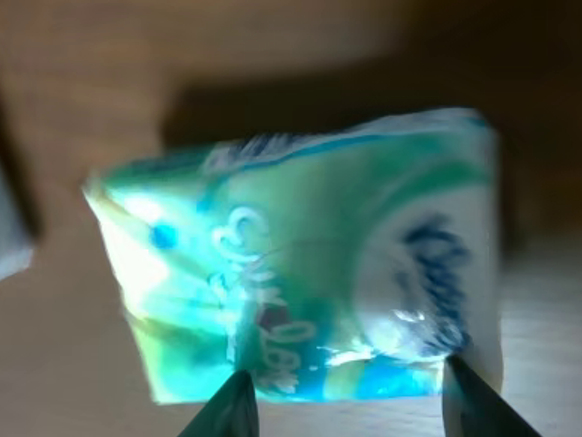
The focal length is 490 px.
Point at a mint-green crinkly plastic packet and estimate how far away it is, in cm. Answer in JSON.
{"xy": [302, 245], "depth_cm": 8.7}
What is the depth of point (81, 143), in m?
0.125
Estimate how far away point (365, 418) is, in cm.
13.4
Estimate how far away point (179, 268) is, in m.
0.094
